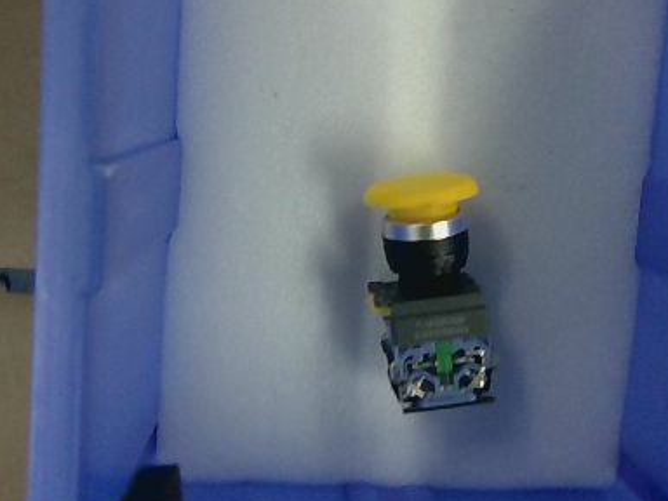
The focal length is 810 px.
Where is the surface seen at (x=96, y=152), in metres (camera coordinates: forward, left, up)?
(0.183, 0.053, 0.022)

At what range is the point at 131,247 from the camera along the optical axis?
221 mm

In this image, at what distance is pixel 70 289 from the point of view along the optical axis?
0.607 feet

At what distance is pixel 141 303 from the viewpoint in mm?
249

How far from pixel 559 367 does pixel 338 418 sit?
8.5 cm

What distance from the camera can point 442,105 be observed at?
0.946 ft

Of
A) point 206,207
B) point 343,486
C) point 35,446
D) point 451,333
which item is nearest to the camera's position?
point 35,446

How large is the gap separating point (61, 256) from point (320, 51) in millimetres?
135

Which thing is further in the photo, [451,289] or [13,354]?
[13,354]

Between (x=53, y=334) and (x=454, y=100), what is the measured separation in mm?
165

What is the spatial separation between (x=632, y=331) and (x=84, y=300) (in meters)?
0.207

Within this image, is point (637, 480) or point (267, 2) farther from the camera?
point (637, 480)

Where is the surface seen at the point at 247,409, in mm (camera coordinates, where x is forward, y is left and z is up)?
(304, 31, -58)

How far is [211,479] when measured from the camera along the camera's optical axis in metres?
0.308

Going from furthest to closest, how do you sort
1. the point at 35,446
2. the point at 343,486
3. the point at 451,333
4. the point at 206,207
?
1. the point at 343,486
2. the point at 206,207
3. the point at 451,333
4. the point at 35,446

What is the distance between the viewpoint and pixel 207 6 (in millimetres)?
278

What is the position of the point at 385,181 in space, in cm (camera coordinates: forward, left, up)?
(28.7, -1.8, 2.4)

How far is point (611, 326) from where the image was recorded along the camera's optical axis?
12.00 inches

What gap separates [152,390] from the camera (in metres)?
0.283

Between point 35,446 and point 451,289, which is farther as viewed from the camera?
point 451,289

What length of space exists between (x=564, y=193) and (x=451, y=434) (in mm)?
100

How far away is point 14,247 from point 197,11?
0.397 feet

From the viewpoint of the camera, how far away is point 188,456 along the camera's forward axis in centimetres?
30.6
